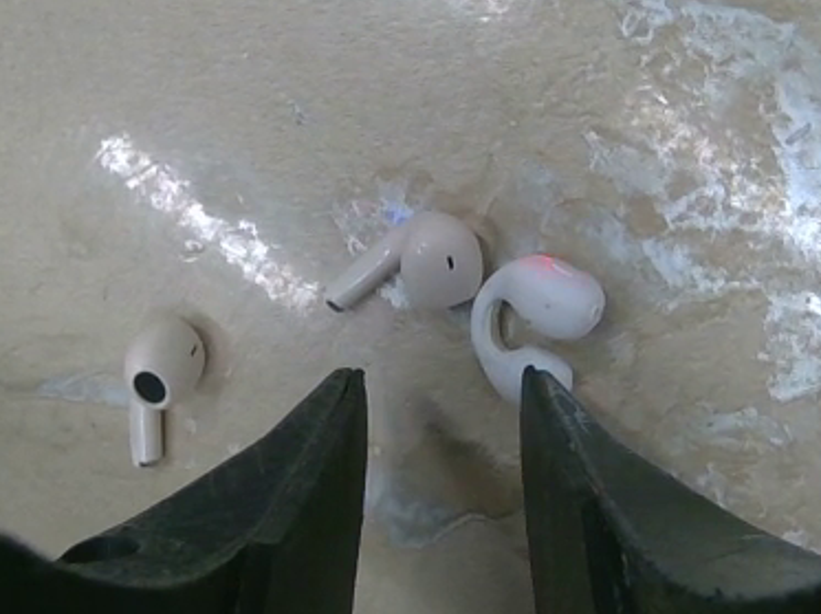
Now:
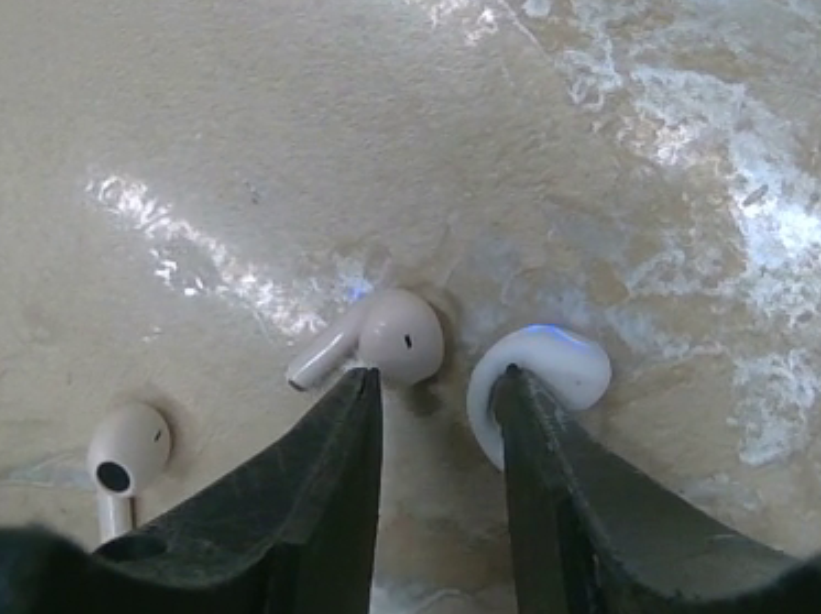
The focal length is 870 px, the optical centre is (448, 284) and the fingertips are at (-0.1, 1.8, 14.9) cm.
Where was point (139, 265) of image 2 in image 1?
[180, 183]
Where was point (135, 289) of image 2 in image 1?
[175, 206]
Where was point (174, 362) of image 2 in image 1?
[212, 280]
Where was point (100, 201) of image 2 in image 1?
[142, 117]
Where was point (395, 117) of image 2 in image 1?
[444, 43]
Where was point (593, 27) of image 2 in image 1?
out of view
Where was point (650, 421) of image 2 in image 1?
[683, 354]
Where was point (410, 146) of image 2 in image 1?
[457, 73]
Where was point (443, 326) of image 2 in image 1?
[483, 252]
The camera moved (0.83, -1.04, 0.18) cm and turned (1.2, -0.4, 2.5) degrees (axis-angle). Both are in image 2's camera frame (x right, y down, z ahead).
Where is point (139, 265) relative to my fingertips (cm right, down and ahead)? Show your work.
Same point in image 1: (180, 183)
Lens distortion: small
Corrected for the turn = (180, 183) rotated by (-1.2, 0.4, -2.5) degrees = (183, 213)
Parallax in y = 213 - 265 = -52 px
Pixels from centre = 213 - 284 = -71 px
Depth = (focal length * move down - pixels from centre * move ahead) / parallax = (870 * (-1.04) - (-71) * 0.18) / (-52) = (-904.8 - (-12.78)) / (-52) = -892.02 / (-52) = 17.2 cm
Right of the camera = (x - centre x) * depth / focal length = (139 - 448) * 17.2 / 870 = -6.1 cm
Down from the camera = (y - centre y) * depth / focal length = (265 - 284) * 17.2 / 870 = -0.4 cm
Offset = (right, down, depth) - fingertips = (-6.1, -0.4, 17.2) - (-0.1, 1.8, 14.9) = (-6.0, -2.2, 2.3) cm
Would closing now pinch that exact spot? no
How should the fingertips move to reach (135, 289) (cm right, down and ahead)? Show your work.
Same point in image 1: (175, 206)
Lens distortion: small
Corrected for the turn = (175, 206) rotated by (-1.2, 0.4, -2.5) degrees = (179, 236)
Parallax in y = 236 - 289 = -53 px
Pixels from centre = 236 - 284 = -48 px
Depth = (focal length * move down - pixels from centre * move ahead) / parallax = (870 * (-1.04) - (-48) * 0.18) / (-53) = (-904.8 - (-8.64)) / (-53) = -896.16 / (-53) = 16.9 cm
Right of the camera = (x - centre x) * depth / focal length = (135 - 448) * 16.9 / 870 = -6.1 cm
Down from the camera = (y - centre y) * depth / focal length = (289 - 284) * 16.9 / 870 = 0.1 cm
Offset = (right, down, depth) - fingertips = (-6.1, 0.1, 16.9) - (-0.1, 1.8, 14.9) = (-6.0, -1.7, 2.0) cm
Would closing now pinch that exact spot? no
